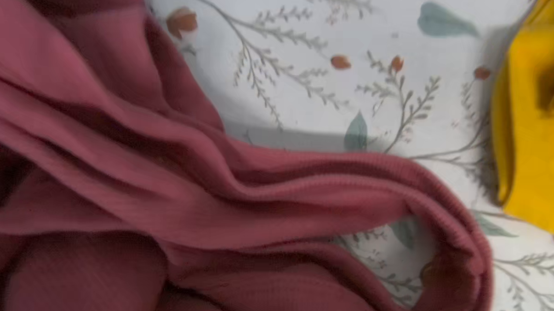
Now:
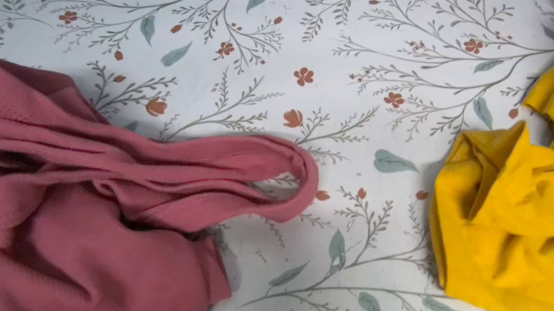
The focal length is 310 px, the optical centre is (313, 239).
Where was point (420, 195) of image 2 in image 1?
[480, 72]
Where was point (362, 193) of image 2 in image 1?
[397, 64]
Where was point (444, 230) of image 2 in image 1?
[517, 118]
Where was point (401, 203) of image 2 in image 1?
[451, 82]
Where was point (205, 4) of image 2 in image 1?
out of view
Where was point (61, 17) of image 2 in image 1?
out of view
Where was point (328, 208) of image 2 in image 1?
[348, 81]
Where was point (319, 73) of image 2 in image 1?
out of view
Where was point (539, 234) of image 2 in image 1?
out of view
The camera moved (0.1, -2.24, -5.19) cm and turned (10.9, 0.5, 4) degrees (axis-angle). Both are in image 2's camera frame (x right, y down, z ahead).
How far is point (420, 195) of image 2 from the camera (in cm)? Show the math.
Match in image 1: (480, 72)
Lens distortion: small, but non-square pixels can throw off triangulation
Depth by eye ≈ 21.5 cm
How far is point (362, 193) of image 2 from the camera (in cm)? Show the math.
Match in image 1: (397, 64)
Lens distortion: small, but non-square pixels can throw off triangulation
Depth by eye ≈ 21.6 cm
